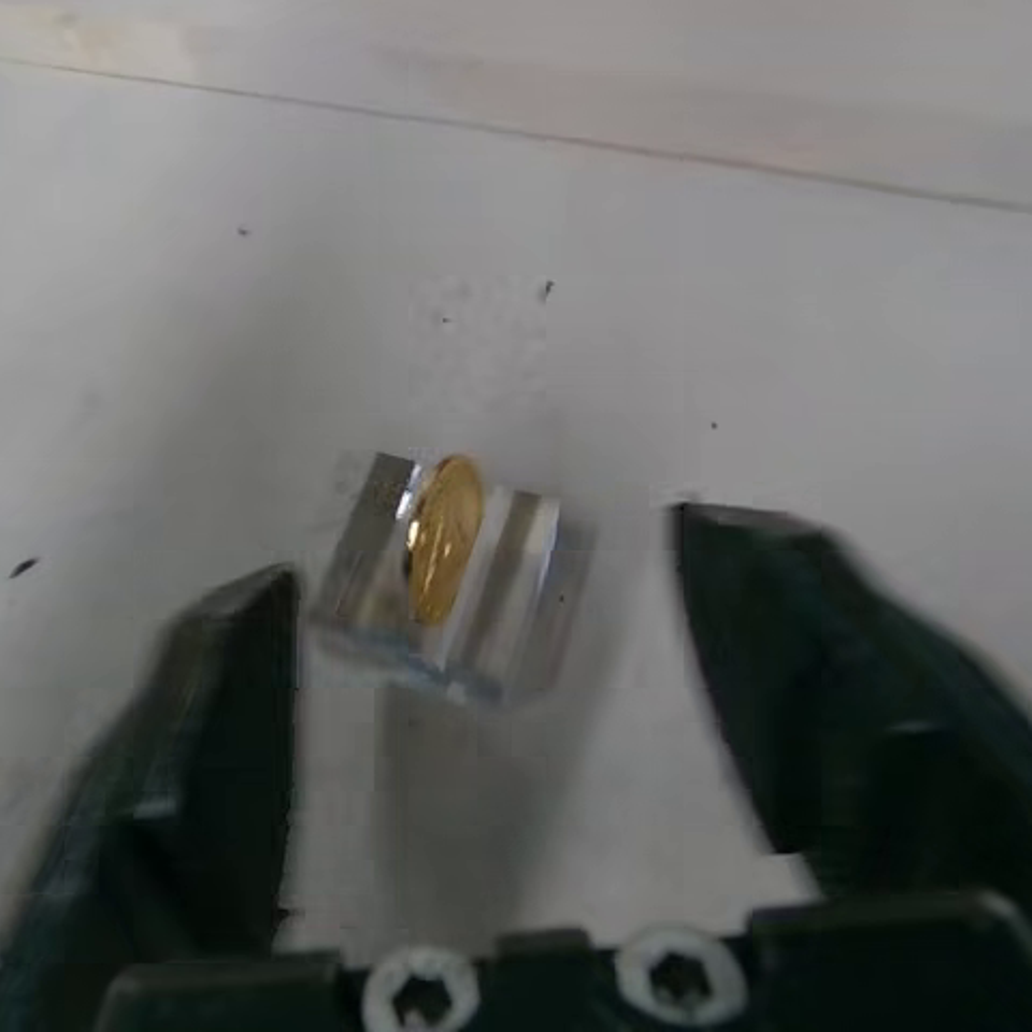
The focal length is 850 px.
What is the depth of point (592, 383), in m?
0.148
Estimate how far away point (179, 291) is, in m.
0.162
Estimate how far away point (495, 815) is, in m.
0.112
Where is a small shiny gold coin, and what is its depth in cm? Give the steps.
Position in the image: (441, 538)
Endpoints: (414, 618), (467, 458)
Apparent span = sqrt((467 - 414)**2 + (618 - 458)**2) = 169 px
Real span ~ 2.5 cm
Distance = focal length * real span / apparent span = 850 * 2.5 / 169 = 12.6 cm
